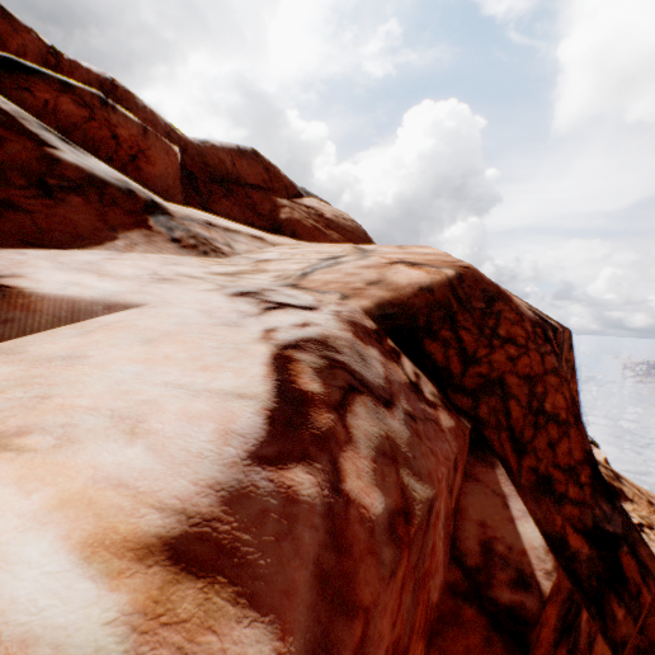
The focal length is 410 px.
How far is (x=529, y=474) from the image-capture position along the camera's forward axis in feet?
16.6

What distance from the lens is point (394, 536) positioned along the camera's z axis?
7.35 feet

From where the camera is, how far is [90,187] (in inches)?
315

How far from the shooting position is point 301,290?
244 inches

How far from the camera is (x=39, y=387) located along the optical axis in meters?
2.81

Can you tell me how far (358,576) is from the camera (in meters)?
1.85

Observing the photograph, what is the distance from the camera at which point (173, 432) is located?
233 centimetres

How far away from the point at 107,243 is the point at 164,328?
411cm

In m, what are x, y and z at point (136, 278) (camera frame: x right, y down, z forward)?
(-2.63, -0.67, 5.72)

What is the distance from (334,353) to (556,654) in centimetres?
327

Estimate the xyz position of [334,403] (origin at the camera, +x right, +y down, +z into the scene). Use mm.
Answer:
(57, 558, 2998)

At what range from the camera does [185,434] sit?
2.33m

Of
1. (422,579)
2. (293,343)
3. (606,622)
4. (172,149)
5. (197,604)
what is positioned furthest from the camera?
(172,149)

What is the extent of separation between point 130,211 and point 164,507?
7.79m

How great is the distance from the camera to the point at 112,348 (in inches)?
135

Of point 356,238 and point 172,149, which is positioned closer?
point 172,149

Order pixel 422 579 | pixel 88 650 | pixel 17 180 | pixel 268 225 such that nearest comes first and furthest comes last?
pixel 88 650, pixel 422 579, pixel 17 180, pixel 268 225

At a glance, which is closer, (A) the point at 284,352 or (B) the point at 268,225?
(A) the point at 284,352

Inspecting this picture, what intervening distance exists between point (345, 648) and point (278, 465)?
35.7 inches

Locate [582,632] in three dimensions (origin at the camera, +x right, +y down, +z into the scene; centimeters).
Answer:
(242, 289, 376)

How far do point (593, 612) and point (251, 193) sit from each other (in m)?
18.3

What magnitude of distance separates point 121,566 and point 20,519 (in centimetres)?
47

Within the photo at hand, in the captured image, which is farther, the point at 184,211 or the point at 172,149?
the point at 172,149
